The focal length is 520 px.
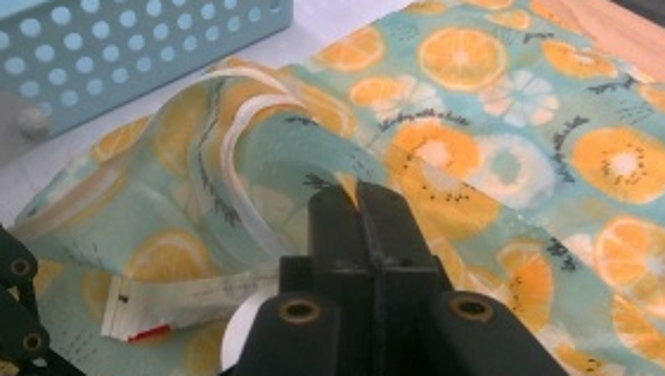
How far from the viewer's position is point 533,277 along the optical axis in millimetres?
227

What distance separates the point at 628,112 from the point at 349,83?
0.505 ft

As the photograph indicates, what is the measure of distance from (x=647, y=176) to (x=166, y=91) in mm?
265

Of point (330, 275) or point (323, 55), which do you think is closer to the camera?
point (330, 275)

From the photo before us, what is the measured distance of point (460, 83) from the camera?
0.30m

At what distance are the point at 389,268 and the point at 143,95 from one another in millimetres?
265

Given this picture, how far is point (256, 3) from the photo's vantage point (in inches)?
12.23

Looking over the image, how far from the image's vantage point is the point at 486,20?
1.111 feet

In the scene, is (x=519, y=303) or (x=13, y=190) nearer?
(x=519, y=303)

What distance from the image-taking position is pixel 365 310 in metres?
0.08

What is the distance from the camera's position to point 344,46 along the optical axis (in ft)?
1.05

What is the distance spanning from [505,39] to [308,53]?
12.3 centimetres

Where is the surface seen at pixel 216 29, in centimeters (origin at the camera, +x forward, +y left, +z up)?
(30.6, 6.9, 9.5)

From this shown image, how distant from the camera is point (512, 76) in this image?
307 mm

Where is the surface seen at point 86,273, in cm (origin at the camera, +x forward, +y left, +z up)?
(22.3, 11.0, -3.8)

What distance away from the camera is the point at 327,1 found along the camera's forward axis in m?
0.36

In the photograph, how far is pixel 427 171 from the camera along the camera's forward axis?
0.856 feet

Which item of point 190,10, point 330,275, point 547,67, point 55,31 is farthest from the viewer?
point 547,67

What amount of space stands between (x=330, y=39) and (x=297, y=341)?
29.4 cm

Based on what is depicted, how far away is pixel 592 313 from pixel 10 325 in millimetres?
216

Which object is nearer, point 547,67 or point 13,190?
point 13,190

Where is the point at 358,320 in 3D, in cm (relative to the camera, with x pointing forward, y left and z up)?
(8.0, -0.4, -2.1)

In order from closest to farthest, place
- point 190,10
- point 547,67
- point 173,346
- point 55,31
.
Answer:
point 173,346 < point 55,31 < point 190,10 < point 547,67
